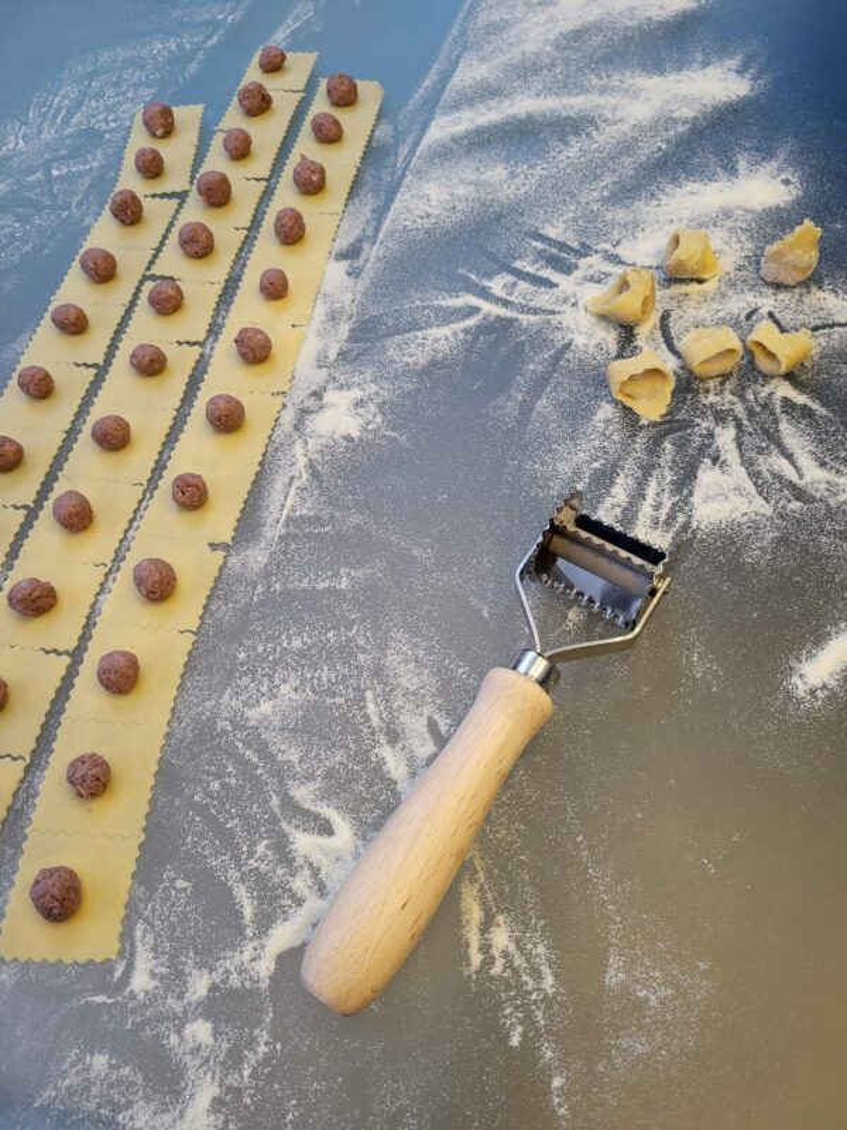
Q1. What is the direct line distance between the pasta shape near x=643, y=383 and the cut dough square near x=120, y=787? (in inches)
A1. 10.1 inches.

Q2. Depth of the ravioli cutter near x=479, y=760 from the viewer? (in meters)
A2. 0.452 meters.

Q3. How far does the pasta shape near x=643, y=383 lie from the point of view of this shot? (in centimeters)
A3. 57.8 centimeters.

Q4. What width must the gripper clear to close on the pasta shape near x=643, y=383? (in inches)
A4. 1.1 inches.

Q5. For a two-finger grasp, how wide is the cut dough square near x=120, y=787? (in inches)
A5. 1.7 inches.

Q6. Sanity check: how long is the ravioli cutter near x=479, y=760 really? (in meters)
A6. 0.171 meters.

